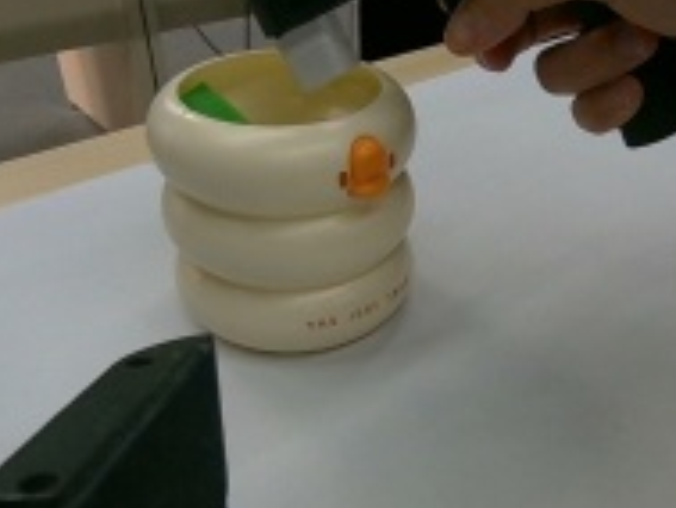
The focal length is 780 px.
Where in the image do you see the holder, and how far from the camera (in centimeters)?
(284, 212), 28.6cm

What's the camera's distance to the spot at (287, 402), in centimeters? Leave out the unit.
30.6

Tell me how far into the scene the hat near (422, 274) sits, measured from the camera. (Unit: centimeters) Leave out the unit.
not in this picture

